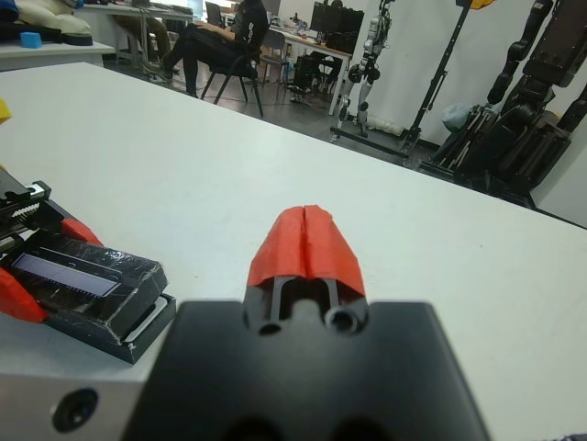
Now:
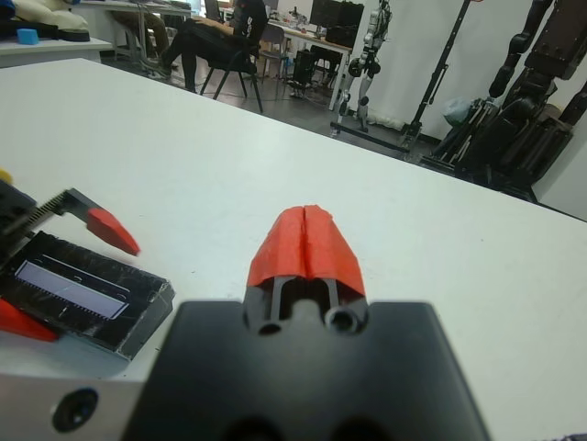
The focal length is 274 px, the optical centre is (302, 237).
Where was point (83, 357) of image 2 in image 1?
[80, 360]
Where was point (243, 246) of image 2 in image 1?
[242, 250]
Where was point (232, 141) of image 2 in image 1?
[232, 145]
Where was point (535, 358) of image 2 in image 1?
[533, 364]
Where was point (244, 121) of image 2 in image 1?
[244, 126]
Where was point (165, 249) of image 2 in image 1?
[164, 252]
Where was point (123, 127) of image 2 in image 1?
[124, 130]
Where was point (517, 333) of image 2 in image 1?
[515, 339]
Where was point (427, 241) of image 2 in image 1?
[426, 246]
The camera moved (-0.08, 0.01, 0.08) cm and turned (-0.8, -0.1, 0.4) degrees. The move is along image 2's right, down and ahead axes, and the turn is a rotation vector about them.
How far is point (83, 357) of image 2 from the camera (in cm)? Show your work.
Same point in image 1: (80, 360)
Lens distortion: small
Corrected for the turn = (80, 360) rotated by (0.8, 0.1, -0.4) degrees = (83, 357)
Parallax in x = 83 - 83 = 0 px, too small to triangulate
Depth by eye ~ 18.4 cm
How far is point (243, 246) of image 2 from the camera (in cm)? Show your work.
Same point in image 1: (242, 250)
Lens distortion: small
Corrected for the turn = (242, 250) rotated by (0.8, 0.1, -0.4) degrees = (243, 247)
Parallax in y = 247 - 246 = 1 px, too small to triangulate
Depth by eye ~ 30.0 cm
